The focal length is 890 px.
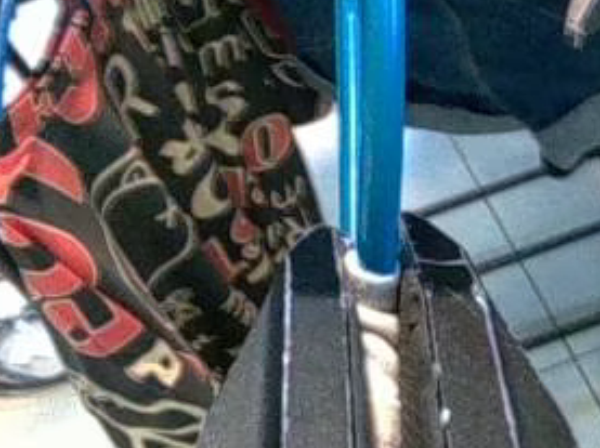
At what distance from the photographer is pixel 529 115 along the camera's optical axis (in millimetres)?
595

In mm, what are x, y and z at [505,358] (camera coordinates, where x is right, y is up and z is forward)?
(19, -12, 84)

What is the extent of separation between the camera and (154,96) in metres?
0.527

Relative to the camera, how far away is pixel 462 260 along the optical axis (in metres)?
0.094

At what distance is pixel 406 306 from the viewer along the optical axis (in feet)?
0.302

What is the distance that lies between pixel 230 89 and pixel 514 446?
58.2cm

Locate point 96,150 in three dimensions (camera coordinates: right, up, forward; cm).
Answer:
(-10.6, 3.9, 45.9)

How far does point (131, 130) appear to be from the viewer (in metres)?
0.494

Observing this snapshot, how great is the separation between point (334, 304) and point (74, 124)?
1.240ft

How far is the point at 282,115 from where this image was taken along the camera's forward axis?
0.726m

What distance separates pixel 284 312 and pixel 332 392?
0.037ft

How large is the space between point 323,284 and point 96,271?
38.6 centimetres

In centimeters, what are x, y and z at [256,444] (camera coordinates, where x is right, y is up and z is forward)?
(-0.4, -1.8, 7.6)

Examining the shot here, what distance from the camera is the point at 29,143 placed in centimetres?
41.8

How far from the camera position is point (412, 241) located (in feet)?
0.317

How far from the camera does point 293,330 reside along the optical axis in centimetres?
8.5
